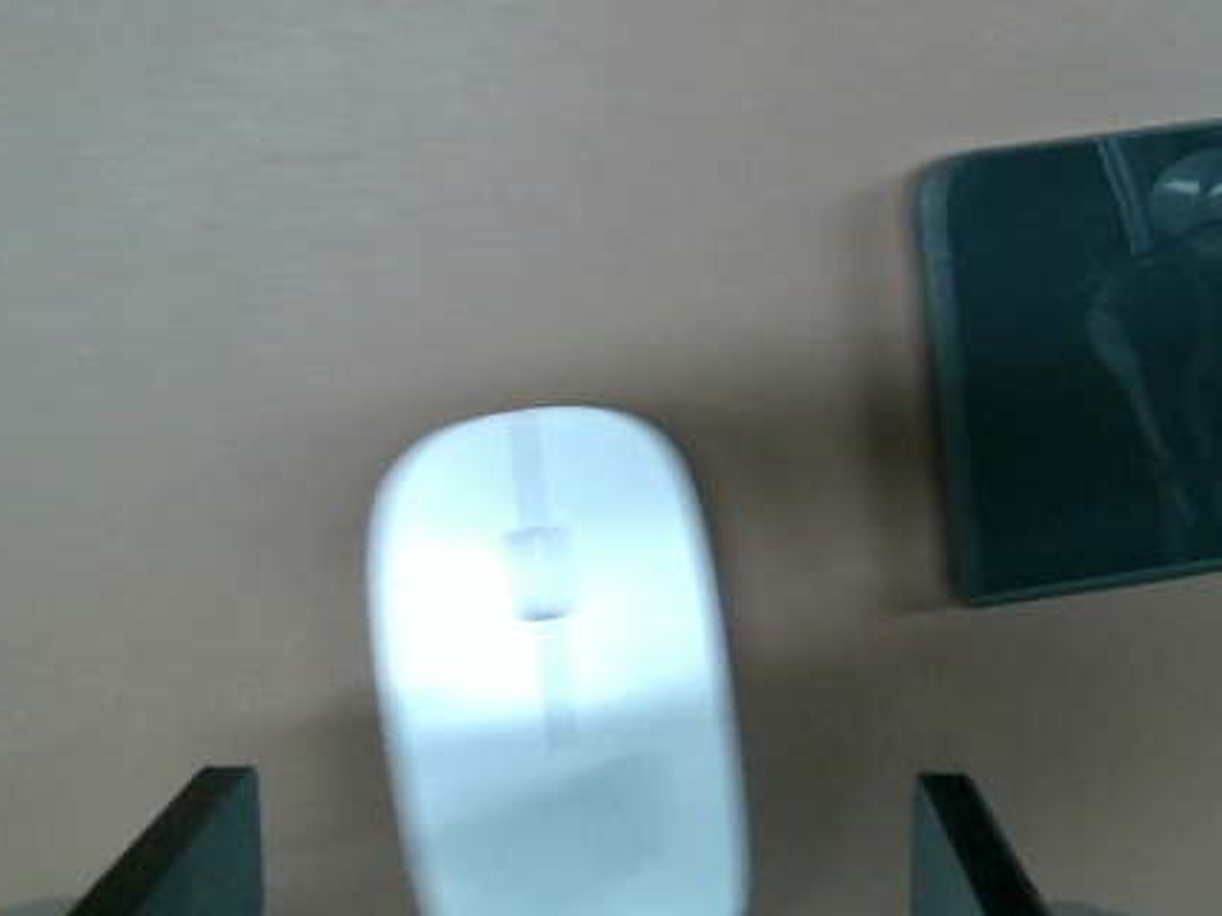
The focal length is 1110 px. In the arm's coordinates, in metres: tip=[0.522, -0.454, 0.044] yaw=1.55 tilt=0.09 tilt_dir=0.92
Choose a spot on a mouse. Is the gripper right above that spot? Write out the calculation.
Mouse: pixel (545, 593)
Where the gripper would land: (586, 693)
Gap right in the image ≈ -0.007 m
Gap up in the image ≈ 0.019 m
Image right, in the arm's axes = (cos(yaw), sin(yaw)) = (cos(1.55), sin(1.55)) = (0.021, 1.000)
Image up, in the arm's axes = (-sin(yaw), cos(yaw)) = (-1.000, 0.021)
Move = gap right × image right + gap up × image up = -0.007 × (0.021, 1.000) + 0.019 × (-1.000, 0.021) = (-0.019, -0.007) m
Goal = tip + move = (0.522, -0.454) + (-0.019, -0.007) = (0.503, -0.461) m
Distance to move = √((-0.019)² + (-0.007)²) = 0.02025 m
Lined up (within 0.02 m)? 0.02025 ≥ 0.02, so no
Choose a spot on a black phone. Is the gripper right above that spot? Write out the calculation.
Black phone: pixel (1123, 279)
Where the gripper would land: (586, 693)
Gap right in the image ≈ 0.104 m
Gap up in the image ≈ 0.072 m
Image right, in the arm's axes = (cos(yaw), sin(yaw)) = (cos(1.55), sin(1.55)) = (0.021, 1.000)
Image up, in the arm's axes = (-sin(yaw), cos(yaw)) = (-1.000, 0.021)
Move = gap right × image right + gap up × image up = 0.104 × (0.021, 1.000) + 0.072 × (-1.000, 0.021) = (-0.070, 0.106) m
Goal = tip + move = (0.522, -0.454) + (-0.070, 0.106) = (0.452, -0.348) m
Distance to move = √((-0.070)² + 0.106²) = 0.127 m
Lined up (within 0.02 m)? 0.127 ≥ 0.02, so no
